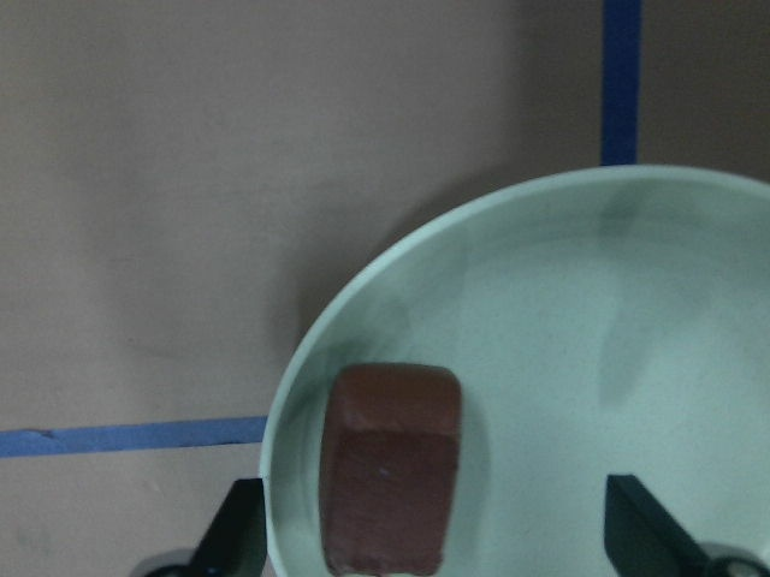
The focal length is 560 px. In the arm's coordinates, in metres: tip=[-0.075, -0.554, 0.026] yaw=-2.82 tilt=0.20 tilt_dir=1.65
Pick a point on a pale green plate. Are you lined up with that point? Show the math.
Pale green plate: pixel (592, 303)
Where the gripper would land: (431, 490)
Error right in the picture: about 0.049 m
Error up in the picture: about 0.048 m
Picture right, in the arm's axes = (cos(yaw), sin(yaw)) = (cos(-2.82), sin(-2.82)) = (-0.949, -0.316)
Picture up, in the arm's axes = (-sin(yaw), cos(yaw)) = (0.316, -0.949)
Move = error right * picture right + error up * picture up = 0.049 * (-0.949, -0.316) + 0.048 * (0.316, -0.949) = (-0.031, -0.061) m
New position = tip + move = (-0.075, -0.554) + (-0.031, -0.061) = (-0.106, -0.615) m
Distance to move = sqrt((-0.031)^2 + (-0.061)^2) = 0.068 m
Lined up (within 0.02 m)? 0.068 >= 0.02, so no
